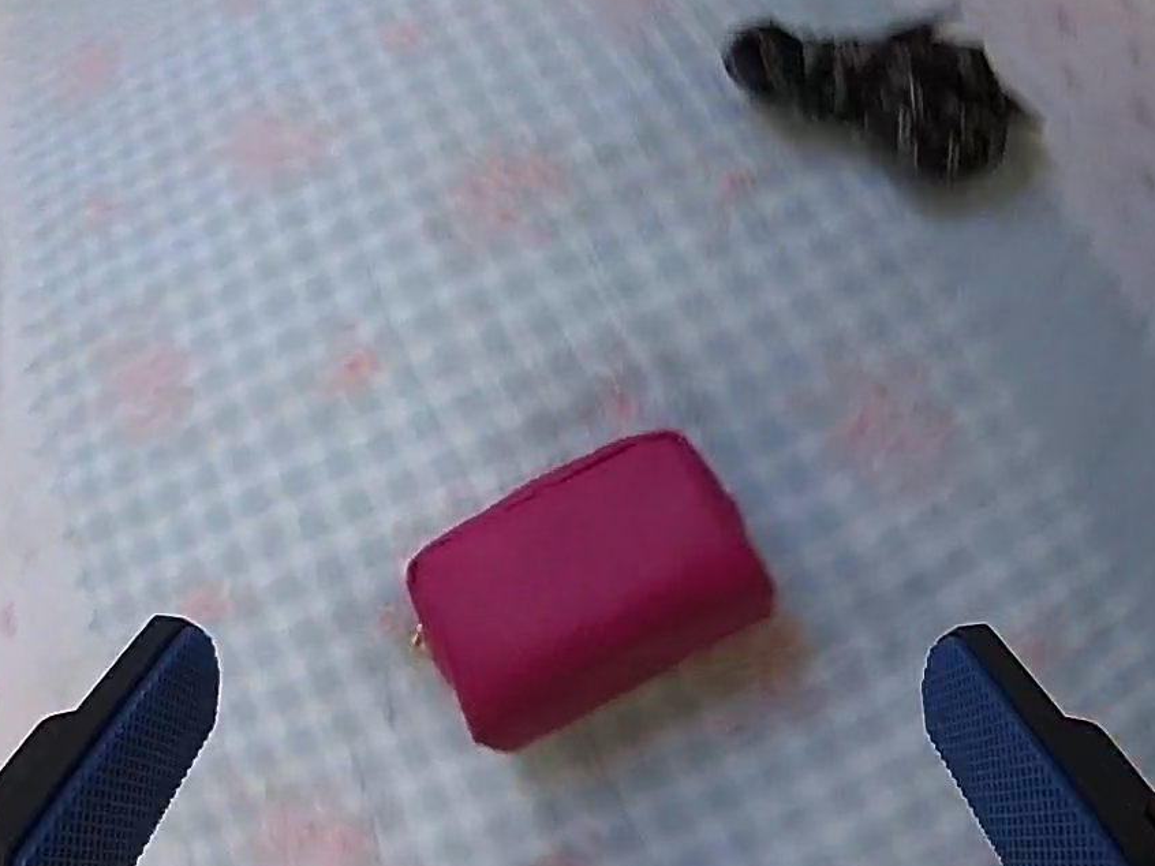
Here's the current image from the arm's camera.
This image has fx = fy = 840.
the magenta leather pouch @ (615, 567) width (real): 6.8 centimetres
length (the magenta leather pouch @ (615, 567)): 10.0 centimetres
